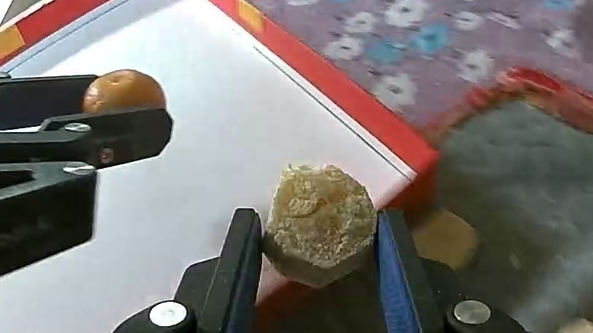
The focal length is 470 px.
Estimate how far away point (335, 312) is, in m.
0.165
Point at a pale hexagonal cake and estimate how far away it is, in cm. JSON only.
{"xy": [321, 225], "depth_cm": 11.3}
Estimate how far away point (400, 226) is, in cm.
10.8
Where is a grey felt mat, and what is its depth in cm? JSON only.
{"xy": [571, 218], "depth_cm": 17.5}
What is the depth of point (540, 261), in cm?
16.6
